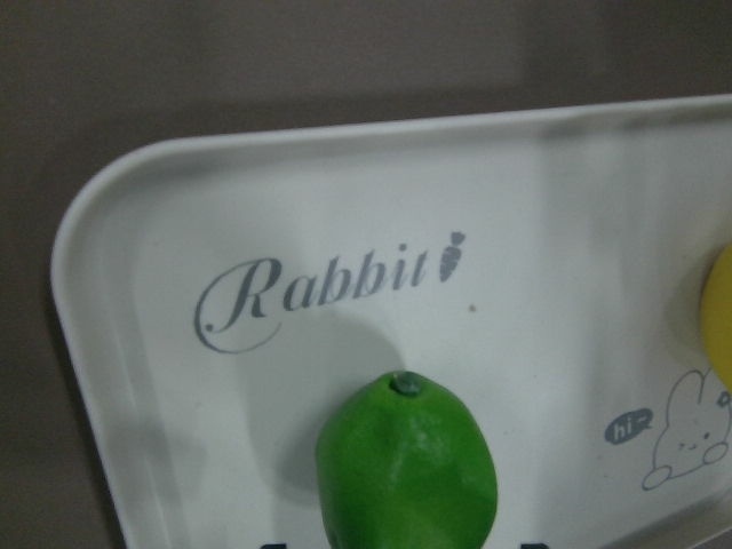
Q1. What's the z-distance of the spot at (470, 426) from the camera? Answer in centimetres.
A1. ~15.8 cm

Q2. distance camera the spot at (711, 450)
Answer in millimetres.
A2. ~272 mm

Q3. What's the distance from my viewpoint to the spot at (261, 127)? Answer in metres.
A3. ~0.143 m

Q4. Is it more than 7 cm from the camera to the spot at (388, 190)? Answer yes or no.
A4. yes

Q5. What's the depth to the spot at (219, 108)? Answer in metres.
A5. ~0.138 m

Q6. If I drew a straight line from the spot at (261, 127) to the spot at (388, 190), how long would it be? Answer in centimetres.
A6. ~4.1 cm

